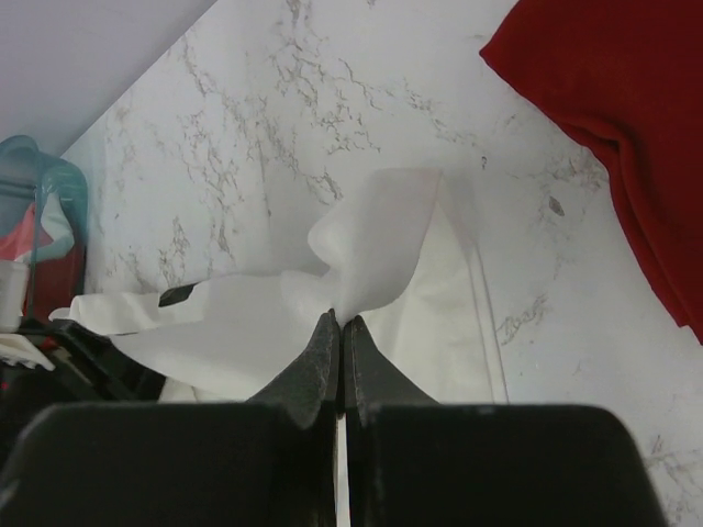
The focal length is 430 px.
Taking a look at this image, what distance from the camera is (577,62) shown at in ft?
0.713

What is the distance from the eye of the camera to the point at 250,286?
0.393m

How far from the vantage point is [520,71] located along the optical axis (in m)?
0.238

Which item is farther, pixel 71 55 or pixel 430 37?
pixel 71 55

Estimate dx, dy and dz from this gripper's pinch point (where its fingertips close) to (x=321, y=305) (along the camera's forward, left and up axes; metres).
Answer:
(0.183, 0.020, -0.011)

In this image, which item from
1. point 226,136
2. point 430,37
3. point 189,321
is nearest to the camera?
point 430,37

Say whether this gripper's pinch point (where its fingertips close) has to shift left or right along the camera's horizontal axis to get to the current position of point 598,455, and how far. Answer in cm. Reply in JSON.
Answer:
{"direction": "right", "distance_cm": 2.0}

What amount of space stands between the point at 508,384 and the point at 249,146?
320 millimetres

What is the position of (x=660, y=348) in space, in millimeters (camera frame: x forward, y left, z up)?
(219, -161, -43)

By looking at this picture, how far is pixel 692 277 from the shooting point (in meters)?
0.188

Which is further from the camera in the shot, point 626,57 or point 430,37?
point 430,37

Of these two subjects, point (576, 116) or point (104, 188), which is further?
point (104, 188)

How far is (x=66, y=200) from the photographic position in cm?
66.0

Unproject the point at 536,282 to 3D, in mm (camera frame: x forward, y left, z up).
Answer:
(257, -113, -11)

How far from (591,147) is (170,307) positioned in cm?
39.2

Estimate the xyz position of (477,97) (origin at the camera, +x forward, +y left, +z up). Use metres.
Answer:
(0.287, -0.086, 0.113)

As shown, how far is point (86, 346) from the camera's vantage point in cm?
27.8

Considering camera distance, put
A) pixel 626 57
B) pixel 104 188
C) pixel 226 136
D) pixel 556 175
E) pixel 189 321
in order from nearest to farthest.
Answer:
1. pixel 626 57
2. pixel 556 175
3. pixel 189 321
4. pixel 226 136
5. pixel 104 188

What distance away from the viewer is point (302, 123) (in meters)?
0.384

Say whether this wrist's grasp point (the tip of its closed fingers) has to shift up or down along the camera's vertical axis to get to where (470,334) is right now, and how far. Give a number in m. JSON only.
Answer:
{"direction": "down", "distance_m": 0.025}

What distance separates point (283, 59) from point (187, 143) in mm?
163

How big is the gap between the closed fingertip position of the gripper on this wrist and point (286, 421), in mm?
110

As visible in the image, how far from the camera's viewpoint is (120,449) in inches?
1.25

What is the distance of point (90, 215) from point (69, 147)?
0.526ft

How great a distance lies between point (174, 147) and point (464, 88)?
36.3cm

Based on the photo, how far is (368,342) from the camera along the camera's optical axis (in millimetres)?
115

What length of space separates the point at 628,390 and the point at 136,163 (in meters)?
0.584
